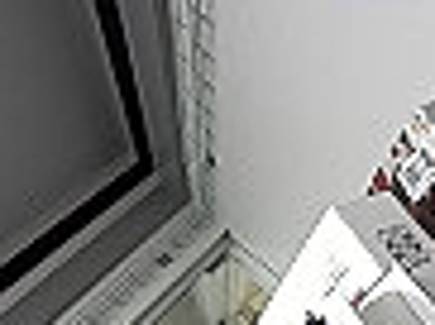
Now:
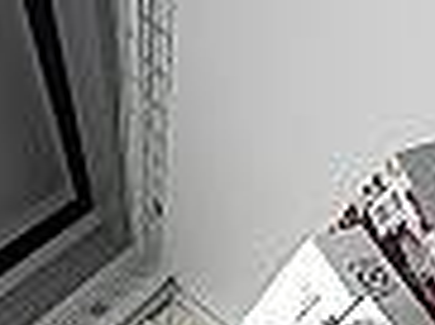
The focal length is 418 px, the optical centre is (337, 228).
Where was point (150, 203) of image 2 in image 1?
[203, 155]
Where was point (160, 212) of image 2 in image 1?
[212, 165]
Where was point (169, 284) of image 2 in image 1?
[225, 238]
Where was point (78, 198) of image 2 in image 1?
[141, 160]
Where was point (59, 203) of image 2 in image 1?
[120, 169]
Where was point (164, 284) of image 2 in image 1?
[220, 239]
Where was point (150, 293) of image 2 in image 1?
[208, 247]
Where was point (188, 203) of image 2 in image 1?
[239, 152]
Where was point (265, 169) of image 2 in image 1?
[307, 104]
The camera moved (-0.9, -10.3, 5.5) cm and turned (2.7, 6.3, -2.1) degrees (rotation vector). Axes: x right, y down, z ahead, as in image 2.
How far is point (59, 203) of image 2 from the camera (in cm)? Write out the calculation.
Match in image 1: (120, 169)
Lens distortion: small
With the camera's turn undone = (120, 169) rotated by (-2.7, -6.3, 2.1) degrees = (62, 176)
Disparity in y = 176 - 203 = -27 px
Pixels from centre = 176 - 228 = -52 px
Depth = (focal length * move down - pixels from centre * move ahead) / disparity = (418 * (-10.3) - (-52) * 5.5) / (-27) = (-4305.4 - (-286)) / (-27) = -4019.4 / (-27) = 148.9 cm
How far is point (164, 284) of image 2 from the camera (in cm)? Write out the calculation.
Match in image 1: (220, 239)
Lens distortion: small
With the camera's turn undone = (220, 239) rotated by (-2.7, -6.3, 2.1) degrees = (168, 254)
Disparity in y = 254 - 284 = -30 px
Pixels from centre = 254 - 228 = 26 px
Depth = (focal length * move down - pixels from centre * move ahead) / disparity = (418 * (-10.3) - 26 * 5.5) / (-30) = (-4305.4 - 143) / (-30) = -4448.4 / (-30) = 148.3 cm
